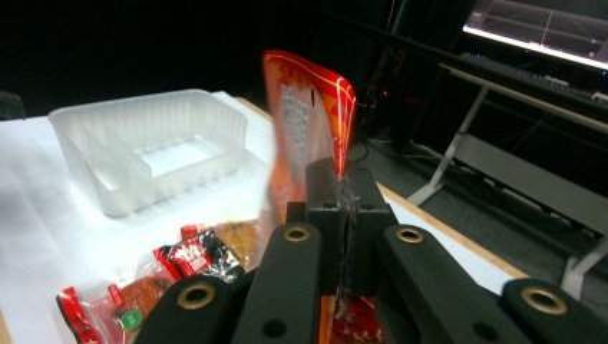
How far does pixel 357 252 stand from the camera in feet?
0.259

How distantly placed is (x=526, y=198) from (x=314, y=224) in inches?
92.77

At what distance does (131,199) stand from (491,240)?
5.547 feet

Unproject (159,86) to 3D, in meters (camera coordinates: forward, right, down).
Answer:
(1.358, -0.627, -0.371)

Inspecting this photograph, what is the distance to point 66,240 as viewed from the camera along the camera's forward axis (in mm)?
351

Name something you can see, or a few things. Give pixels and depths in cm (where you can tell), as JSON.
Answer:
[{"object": "bag", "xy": [304, 122], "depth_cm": 12.6}, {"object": "clear plastic tray", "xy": [142, 146]}]

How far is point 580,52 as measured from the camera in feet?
4.010

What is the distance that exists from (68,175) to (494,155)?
1746 mm

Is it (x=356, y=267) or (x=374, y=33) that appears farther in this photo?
(x=374, y=33)

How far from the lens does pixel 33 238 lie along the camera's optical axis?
343mm

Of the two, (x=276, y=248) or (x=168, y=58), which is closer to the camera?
(x=276, y=248)

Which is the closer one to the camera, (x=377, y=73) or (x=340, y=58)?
(x=340, y=58)

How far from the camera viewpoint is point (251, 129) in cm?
66.2

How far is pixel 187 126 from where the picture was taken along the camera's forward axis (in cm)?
55.9

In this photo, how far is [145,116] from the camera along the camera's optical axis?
0.492m

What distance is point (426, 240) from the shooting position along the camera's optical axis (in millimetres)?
70

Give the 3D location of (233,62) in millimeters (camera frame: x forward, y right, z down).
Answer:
(1565, -353, -549)

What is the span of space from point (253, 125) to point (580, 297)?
63.58 inches
